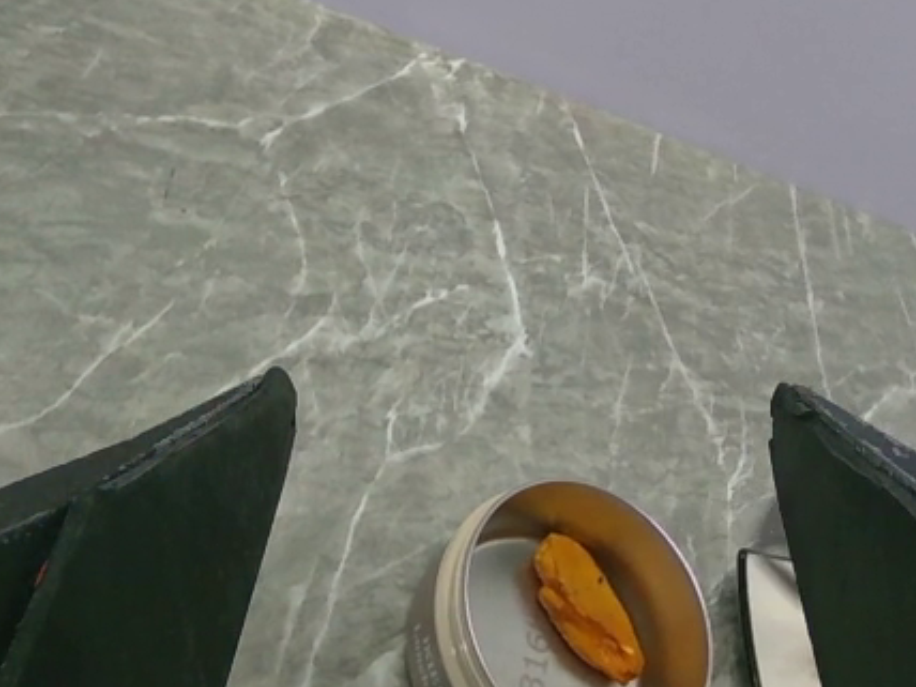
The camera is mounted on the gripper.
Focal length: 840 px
Tell me if the food @ x=587, y=613 would slide into a 2 in opening without touching the sides. Yes or no?
Yes.
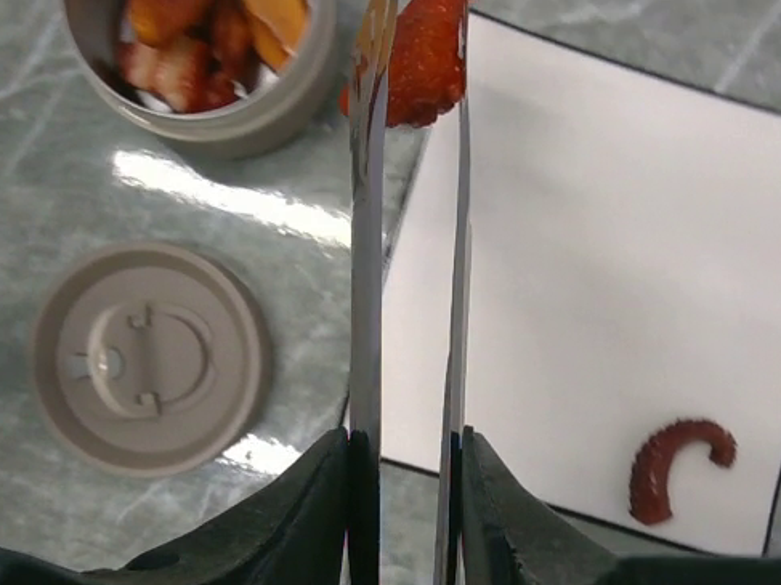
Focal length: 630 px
Tell me if the lid @ x=151, y=348 would slide into a 7 in opening without touching the sides. Yes or no?
Yes.
